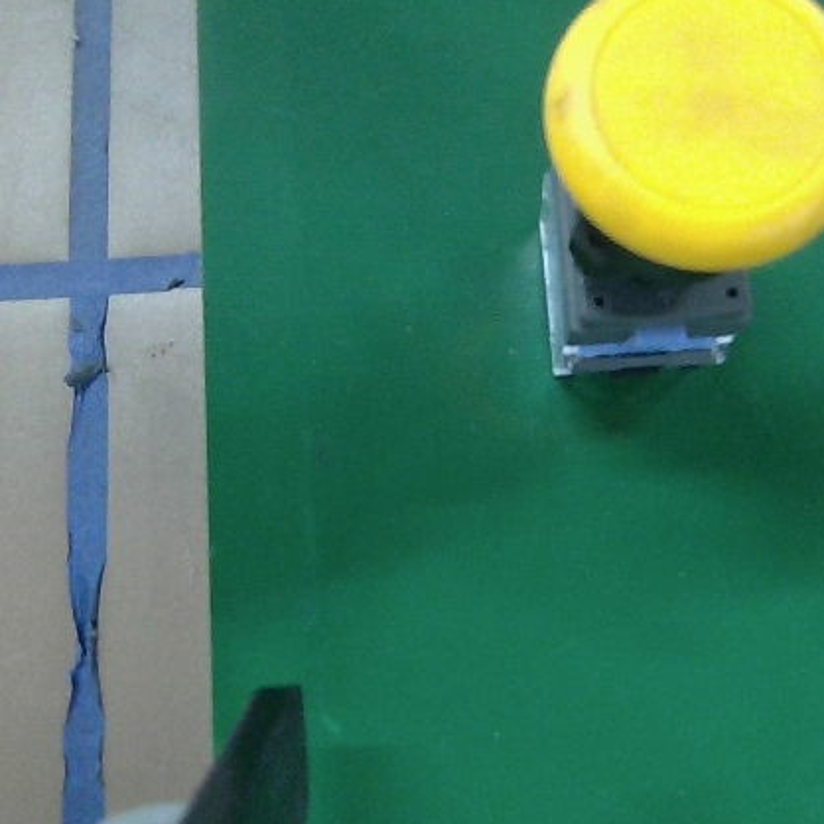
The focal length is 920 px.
Query: distance from fingertips to the yellow button?
Result: The gap between the jaw tips and the yellow button is about 0.099 meters.
